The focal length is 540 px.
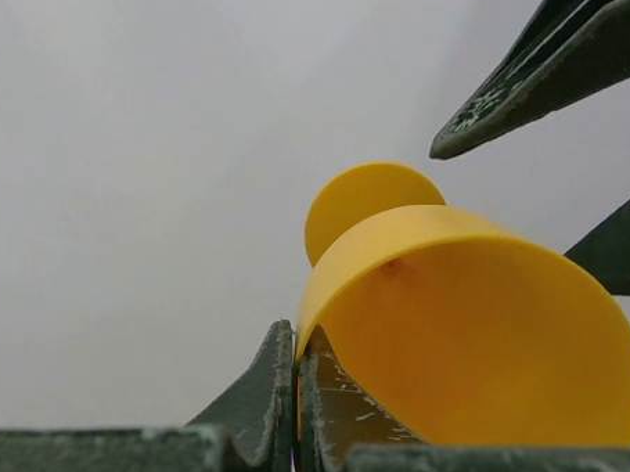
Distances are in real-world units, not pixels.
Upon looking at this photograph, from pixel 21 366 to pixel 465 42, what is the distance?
2.028 feet

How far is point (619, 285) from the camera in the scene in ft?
0.719

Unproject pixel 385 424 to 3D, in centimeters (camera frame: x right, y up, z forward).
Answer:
(1.1, -2.9, 8.1)

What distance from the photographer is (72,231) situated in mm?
571

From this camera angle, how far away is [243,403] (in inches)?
3.47

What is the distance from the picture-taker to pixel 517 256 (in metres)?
0.159

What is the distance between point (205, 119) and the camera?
606 mm

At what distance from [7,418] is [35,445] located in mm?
611

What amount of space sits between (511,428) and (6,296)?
1.801ft

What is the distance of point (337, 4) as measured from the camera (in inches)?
25.43

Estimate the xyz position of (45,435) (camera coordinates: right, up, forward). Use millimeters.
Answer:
(-17, -13, 33)

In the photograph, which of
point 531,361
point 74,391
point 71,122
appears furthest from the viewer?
point 71,122

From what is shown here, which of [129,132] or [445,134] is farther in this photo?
[129,132]

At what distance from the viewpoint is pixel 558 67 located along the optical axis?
0.163 m

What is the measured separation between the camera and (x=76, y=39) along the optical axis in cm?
60.0

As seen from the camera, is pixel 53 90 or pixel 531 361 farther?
pixel 53 90

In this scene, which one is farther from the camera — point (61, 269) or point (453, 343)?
point (61, 269)

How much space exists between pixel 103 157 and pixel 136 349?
21.2 centimetres

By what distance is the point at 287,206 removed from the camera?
0.605 metres

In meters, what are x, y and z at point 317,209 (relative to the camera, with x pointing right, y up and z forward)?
(0.001, 0.013, 0.271)

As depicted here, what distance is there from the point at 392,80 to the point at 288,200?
18.7 cm

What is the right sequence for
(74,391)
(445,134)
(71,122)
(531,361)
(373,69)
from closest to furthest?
(531,361)
(445,134)
(74,391)
(71,122)
(373,69)

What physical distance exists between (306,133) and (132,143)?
193 mm
